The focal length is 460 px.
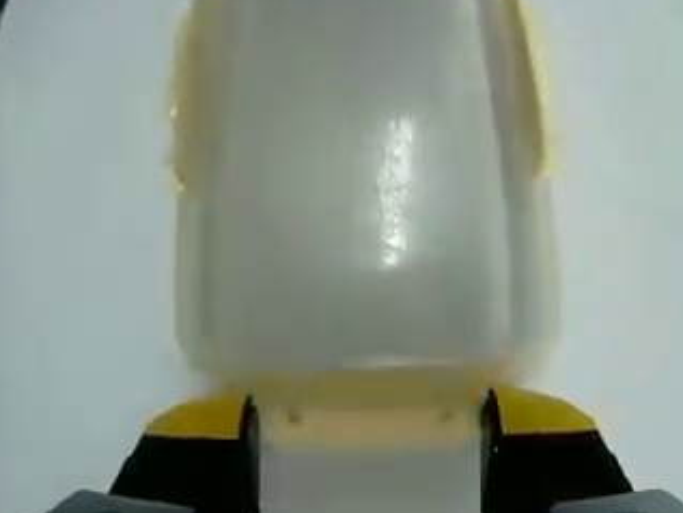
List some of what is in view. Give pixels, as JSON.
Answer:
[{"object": "clear plastic container", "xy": [371, 164]}]

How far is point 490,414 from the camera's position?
9.6 centimetres

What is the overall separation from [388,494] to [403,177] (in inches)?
3.81

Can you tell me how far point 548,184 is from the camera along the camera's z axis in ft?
0.428

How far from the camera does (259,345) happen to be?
12.8 cm

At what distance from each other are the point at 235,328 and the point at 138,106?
83mm

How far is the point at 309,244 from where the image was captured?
0.421 feet

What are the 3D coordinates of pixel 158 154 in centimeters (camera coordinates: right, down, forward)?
(-6.1, -3.2, 14.0)

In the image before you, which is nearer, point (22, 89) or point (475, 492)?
point (475, 492)

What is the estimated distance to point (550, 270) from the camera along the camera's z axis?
129 mm

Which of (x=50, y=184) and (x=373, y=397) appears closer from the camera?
(x=373, y=397)

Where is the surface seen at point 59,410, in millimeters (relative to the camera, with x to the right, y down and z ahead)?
(-101, 60, 136)

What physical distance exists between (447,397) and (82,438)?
123 millimetres

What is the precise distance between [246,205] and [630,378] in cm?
13.5

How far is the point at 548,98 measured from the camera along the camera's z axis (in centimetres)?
13.3

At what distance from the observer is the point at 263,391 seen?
123 mm

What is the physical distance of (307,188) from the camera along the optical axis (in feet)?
0.435
